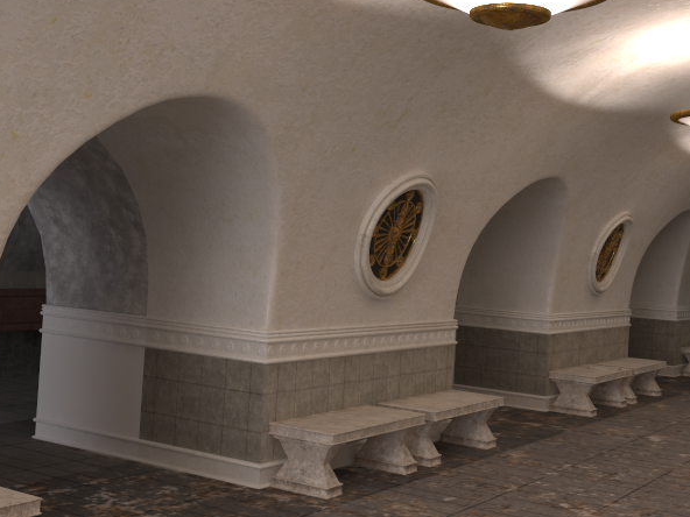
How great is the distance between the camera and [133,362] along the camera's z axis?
8.88 metres

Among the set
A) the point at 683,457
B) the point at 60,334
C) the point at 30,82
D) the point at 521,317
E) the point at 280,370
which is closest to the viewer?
the point at 30,82

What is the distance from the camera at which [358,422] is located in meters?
8.50

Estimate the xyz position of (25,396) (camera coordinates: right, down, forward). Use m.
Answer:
(-3.66, 1.58, 11.80)

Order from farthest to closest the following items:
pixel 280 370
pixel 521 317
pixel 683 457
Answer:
pixel 521 317
pixel 683 457
pixel 280 370

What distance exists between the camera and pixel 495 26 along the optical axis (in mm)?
5119

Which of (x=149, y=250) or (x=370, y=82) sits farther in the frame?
(x=149, y=250)

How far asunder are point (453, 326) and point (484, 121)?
2.41 m

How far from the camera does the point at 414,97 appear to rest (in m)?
8.30

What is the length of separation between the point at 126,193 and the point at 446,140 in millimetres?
2870

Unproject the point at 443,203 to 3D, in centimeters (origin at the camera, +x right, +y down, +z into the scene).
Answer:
(95, -54, 997)

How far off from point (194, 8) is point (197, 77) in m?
0.59

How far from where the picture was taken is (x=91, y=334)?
9.16 metres

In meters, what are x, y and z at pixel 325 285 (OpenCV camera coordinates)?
(-0.16, 0.23, 8.74)

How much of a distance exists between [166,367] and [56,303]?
1451mm

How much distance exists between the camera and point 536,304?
13304 mm

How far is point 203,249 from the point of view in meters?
8.44

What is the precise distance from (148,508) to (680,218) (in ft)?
41.2

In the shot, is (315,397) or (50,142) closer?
(50,142)

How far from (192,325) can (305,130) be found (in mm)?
2014

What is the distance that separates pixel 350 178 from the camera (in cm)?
846

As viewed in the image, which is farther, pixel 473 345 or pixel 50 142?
pixel 473 345

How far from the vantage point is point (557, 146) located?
436 inches
